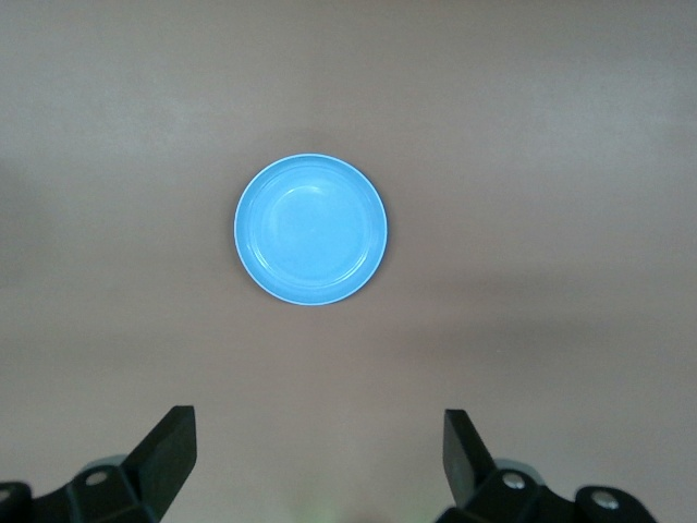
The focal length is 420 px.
> The point at 136,311 — depth? I need it in inches.
23.0 inches
> In this image, which is closer: the point at 463,23 or the point at 407,505?
the point at 463,23
> Given 10 inches, is the point at 54,464 nearer the camera than that?
no
> camera to the point at 308,314 distance pls
I need it in inches.
23.5 inches
> Please compute the straight-line distance between the point at 8,155 and the point at 308,314. I need it in inches.
17.4 inches
